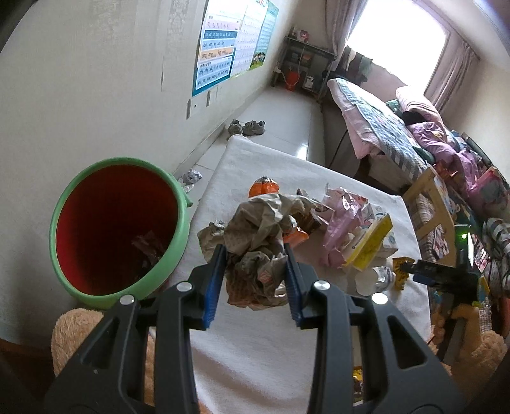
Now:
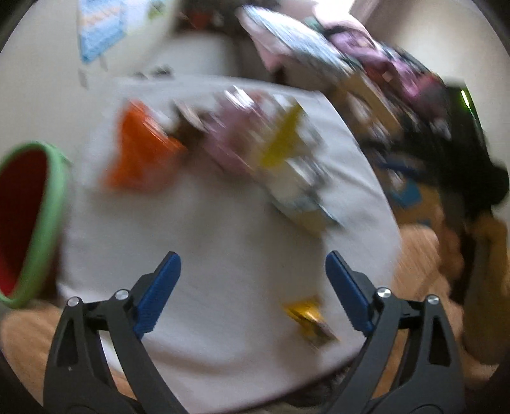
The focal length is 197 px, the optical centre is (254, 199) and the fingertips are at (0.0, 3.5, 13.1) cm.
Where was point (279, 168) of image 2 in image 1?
[365, 268]
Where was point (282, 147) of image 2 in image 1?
[370, 251]
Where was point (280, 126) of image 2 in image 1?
[371, 232]
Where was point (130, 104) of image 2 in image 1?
[266, 181]
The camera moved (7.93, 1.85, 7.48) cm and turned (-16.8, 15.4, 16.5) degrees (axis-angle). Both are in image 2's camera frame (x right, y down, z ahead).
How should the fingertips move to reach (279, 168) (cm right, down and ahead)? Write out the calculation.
Same point in image 1: (365, 268)
Lens distortion: too large to triangulate
Depth by eye ≈ 22.8 cm
Right of the camera ≈ 3.0 cm
Down from the camera ≈ -3.7 cm
From the fingertips = (right, down, depth) - fingertips = (3.0, -3.7, 22.8) - (0.0, 3.5, 13.1) = (3.0, -7.2, 9.7) cm
Between the fingers? no
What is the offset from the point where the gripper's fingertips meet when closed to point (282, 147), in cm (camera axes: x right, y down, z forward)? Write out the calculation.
Same point in image 1: (370, 251)
Lens distortion: too large to triangulate
Depth by eye ≈ 24.0 cm
Right of the camera ≈ 3.5 cm
Down from the camera ≈ -6.6 cm
From the fingertips = (right, down, depth) - fingertips = (3.5, -6.6, 24.0) - (0.0, 3.5, 13.1) = (3.5, -10.1, 10.9) cm
Between the fingers? no
